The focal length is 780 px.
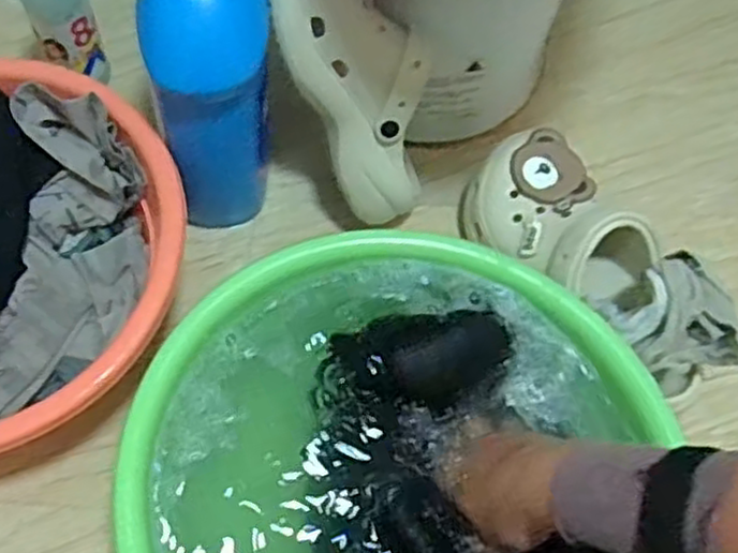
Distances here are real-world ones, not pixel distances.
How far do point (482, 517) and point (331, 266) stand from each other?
0.207 meters

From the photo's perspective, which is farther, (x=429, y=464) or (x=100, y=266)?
(x=100, y=266)

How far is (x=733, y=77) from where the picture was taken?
852mm

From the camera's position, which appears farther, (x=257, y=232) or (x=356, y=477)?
(x=257, y=232)

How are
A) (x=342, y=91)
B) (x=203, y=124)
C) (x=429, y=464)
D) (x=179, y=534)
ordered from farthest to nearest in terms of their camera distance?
(x=203, y=124) > (x=342, y=91) > (x=429, y=464) > (x=179, y=534)

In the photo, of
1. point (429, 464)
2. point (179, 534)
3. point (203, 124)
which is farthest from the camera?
point (203, 124)

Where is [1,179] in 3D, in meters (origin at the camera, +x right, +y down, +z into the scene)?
(-0.305, -0.081, 0.606)

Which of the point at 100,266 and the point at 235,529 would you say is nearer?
the point at 235,529

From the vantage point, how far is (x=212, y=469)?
1.723ft

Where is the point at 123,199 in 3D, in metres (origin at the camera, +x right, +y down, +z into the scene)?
(-0.210, -0.065, 0.640)

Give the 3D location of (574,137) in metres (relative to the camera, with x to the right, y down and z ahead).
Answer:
(0.193, -0.136, 0.813)

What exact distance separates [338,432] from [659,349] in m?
0.242

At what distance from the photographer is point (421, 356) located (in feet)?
1.886

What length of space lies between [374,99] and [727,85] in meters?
0.410

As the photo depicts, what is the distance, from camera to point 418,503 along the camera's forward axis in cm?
53.5

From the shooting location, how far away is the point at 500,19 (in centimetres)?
69.6

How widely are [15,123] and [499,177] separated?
0.418 metres

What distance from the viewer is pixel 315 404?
559 millimetres

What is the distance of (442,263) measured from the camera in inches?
23.65

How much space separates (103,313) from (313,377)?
0.201 m

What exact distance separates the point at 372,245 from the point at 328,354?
92 millimetres

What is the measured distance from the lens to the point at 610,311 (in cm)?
66.8

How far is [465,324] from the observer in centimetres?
58.6
